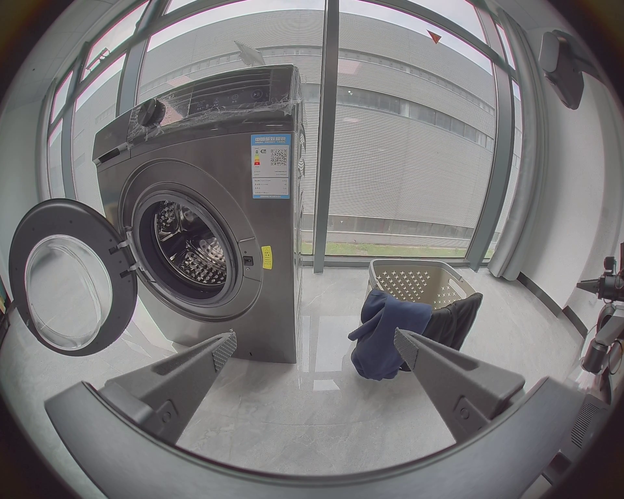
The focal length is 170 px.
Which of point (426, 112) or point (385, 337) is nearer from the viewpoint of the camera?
point (385, 337)

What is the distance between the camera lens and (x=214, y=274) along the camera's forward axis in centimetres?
51.5

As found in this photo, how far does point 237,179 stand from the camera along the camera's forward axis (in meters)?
0.271

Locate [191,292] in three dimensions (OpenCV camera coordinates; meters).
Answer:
(-0.371, 0.134, 0.445)

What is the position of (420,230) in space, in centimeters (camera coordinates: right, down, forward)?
(85.1, -15.0, 118.3)

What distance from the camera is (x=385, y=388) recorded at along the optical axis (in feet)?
1.548

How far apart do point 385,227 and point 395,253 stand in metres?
0.250

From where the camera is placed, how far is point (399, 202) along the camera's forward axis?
1.081m

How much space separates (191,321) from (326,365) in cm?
51.1

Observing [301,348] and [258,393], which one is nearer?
[258,393]

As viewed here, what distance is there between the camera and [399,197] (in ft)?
3.494

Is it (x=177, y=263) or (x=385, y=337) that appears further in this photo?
(x=177, y=263)

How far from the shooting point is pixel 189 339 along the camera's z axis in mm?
523

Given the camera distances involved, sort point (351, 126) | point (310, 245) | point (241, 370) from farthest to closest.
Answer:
point (310, 245), point (351, 126), point (241, 370)

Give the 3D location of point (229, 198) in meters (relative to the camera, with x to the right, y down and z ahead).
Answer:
(-0.153, -0.094, 0.290)

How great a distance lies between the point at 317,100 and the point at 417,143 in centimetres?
69.5

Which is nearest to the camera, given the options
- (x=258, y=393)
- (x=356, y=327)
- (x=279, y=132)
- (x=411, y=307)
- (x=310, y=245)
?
(x=279, y=132)

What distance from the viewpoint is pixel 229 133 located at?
0.232m

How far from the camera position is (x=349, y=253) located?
1260mm

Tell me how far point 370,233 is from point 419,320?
882 mm

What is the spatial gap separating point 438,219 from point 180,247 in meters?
1.641

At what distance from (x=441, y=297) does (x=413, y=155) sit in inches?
35.64

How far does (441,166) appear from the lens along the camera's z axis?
951 millimetres
